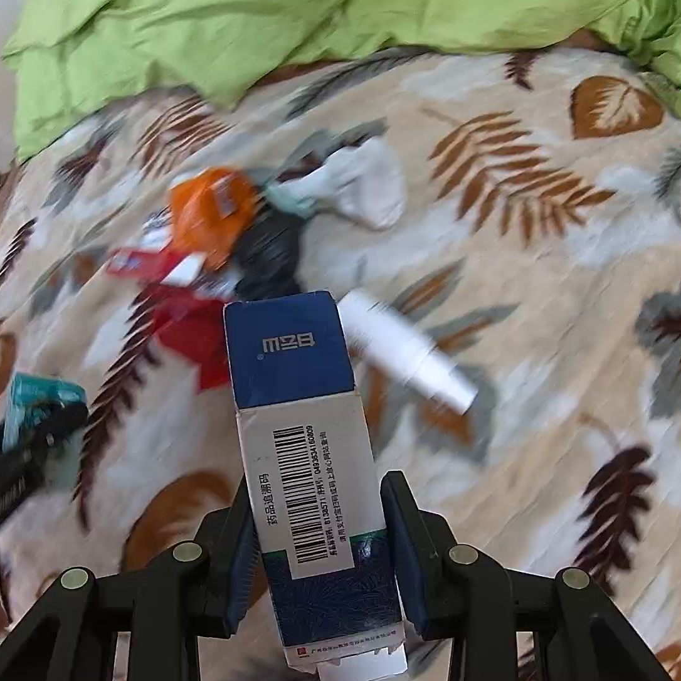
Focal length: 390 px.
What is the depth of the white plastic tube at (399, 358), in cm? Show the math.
Physical size ~ 3.2 cm
Edges: (388, 374), (420, 332)
Apparent size = sqrt((420 - 388)**2 + (374 - 332)**2) = 53 px
Distance = focal length * physical size / apparent size = 390 * 3.2 / 53 = 23.5 cm
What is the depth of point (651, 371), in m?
0.19
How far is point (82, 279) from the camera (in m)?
0.33
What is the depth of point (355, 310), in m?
0.23
